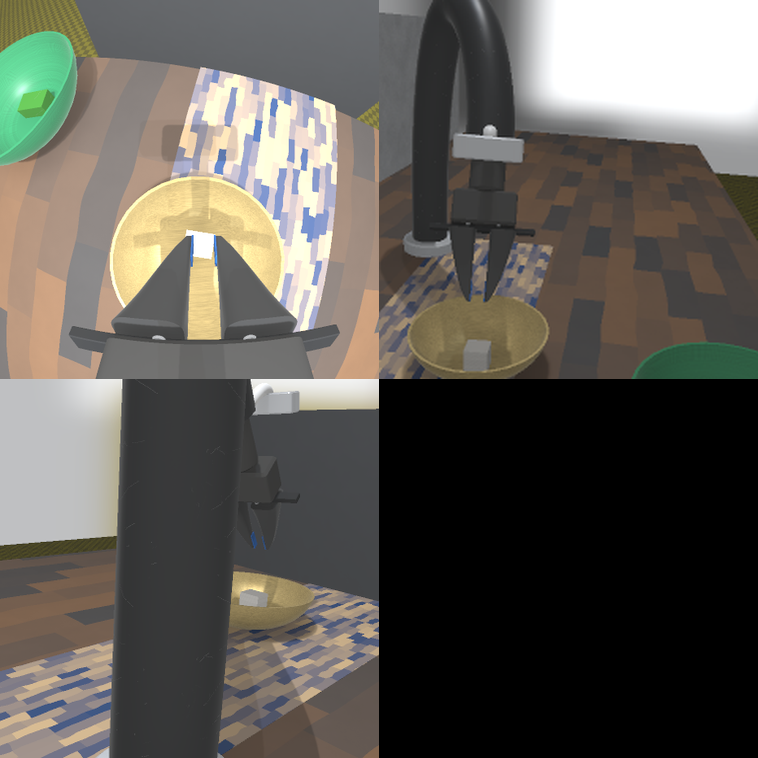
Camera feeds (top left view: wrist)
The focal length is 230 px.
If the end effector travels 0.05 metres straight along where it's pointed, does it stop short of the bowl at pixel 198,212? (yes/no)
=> yes
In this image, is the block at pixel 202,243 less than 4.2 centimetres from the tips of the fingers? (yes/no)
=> no
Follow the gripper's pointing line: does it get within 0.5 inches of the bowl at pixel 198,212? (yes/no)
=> no
